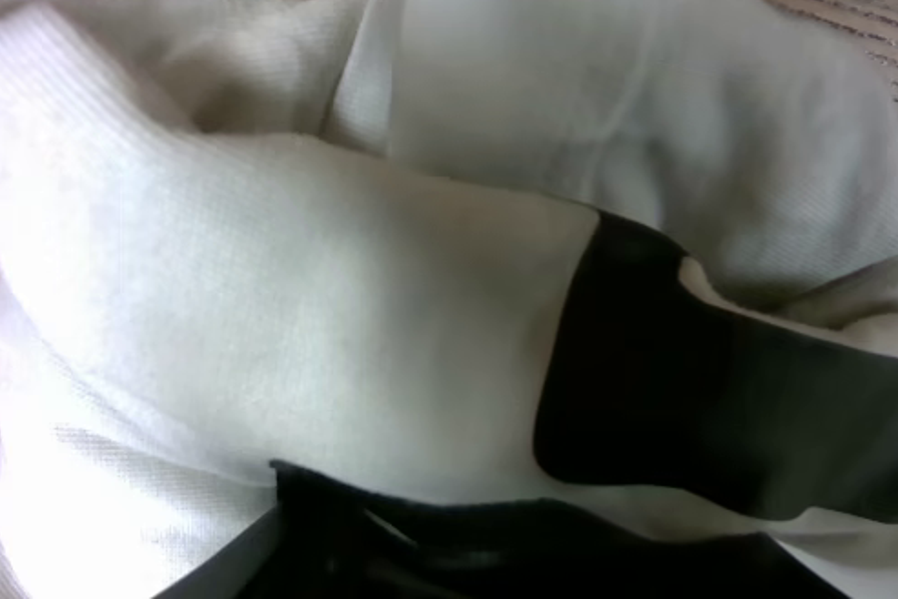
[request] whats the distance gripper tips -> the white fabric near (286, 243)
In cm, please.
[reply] 6.2 centimeters.
